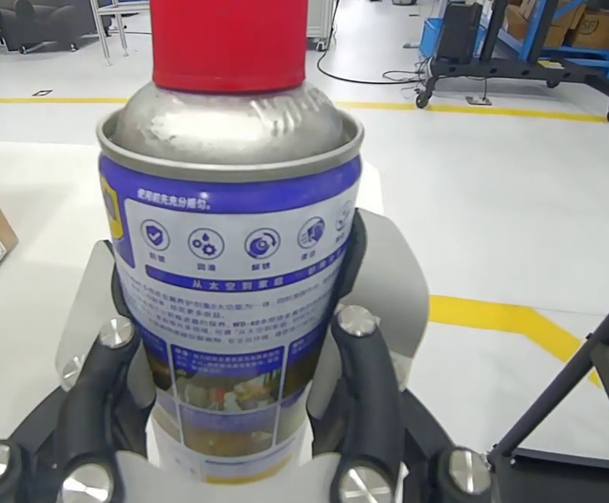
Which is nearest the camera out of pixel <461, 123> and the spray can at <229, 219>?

The spray can at <229, 219> is the nearer one.

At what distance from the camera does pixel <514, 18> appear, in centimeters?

Roughly 243.6 cm.

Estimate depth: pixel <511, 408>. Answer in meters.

Looks like 0.860 m.

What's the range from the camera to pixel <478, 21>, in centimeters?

Close to 208.4 cm.

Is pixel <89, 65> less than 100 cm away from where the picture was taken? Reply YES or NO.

NO

